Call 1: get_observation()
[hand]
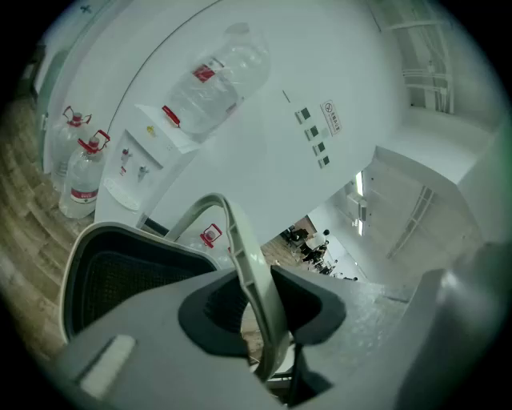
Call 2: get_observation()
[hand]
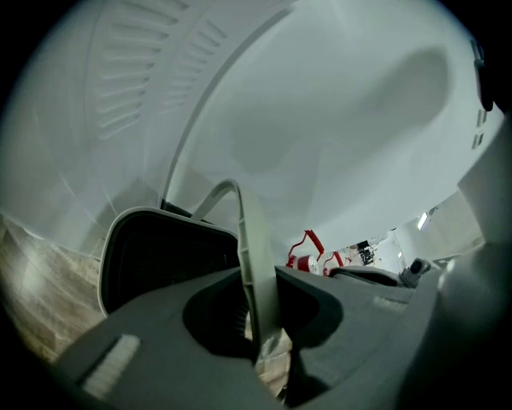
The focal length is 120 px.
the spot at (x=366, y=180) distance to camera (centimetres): 29
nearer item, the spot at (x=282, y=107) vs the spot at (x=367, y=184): spot at (x=282, y=107)
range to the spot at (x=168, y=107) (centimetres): 14
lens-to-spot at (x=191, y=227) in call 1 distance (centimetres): 92
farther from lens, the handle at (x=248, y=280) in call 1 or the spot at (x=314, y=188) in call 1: spot at (x=314, y=188) in call 1
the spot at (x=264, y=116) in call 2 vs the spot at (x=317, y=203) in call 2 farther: spot at (x=317, y=203) in call 2
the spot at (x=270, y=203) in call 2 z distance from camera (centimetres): 40
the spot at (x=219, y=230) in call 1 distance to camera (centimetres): 82
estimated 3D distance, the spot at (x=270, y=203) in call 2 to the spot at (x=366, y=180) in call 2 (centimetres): 31
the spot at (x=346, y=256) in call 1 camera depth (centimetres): 442
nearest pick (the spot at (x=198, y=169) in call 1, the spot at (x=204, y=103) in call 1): spot at (x=204, y=103) in call 1
